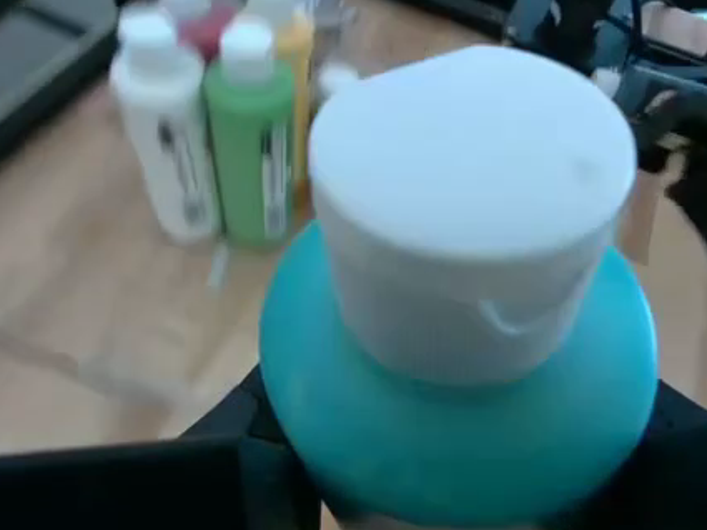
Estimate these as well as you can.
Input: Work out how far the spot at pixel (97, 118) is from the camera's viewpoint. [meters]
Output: Approximately 0.451m
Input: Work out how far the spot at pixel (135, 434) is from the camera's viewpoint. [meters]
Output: Approximately 0.326m
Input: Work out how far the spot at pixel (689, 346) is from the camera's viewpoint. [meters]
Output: Approximately 0.391m
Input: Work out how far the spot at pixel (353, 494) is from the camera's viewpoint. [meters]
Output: Approximately 0.070m
